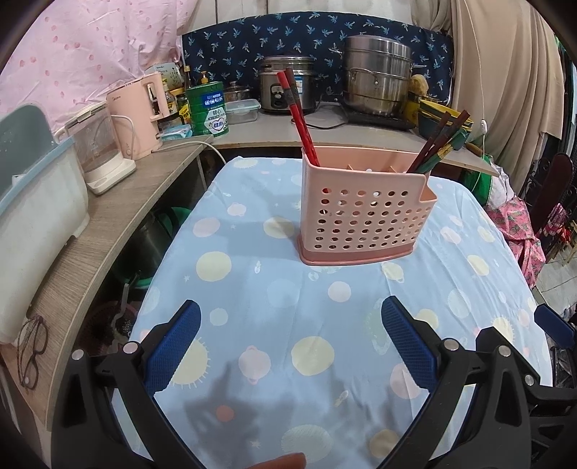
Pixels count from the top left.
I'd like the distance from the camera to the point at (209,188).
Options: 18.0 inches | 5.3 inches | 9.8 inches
18.0 inches
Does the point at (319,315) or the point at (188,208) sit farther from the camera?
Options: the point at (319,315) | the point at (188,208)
the point at (188,208)
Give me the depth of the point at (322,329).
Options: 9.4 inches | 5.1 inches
9.4 inches
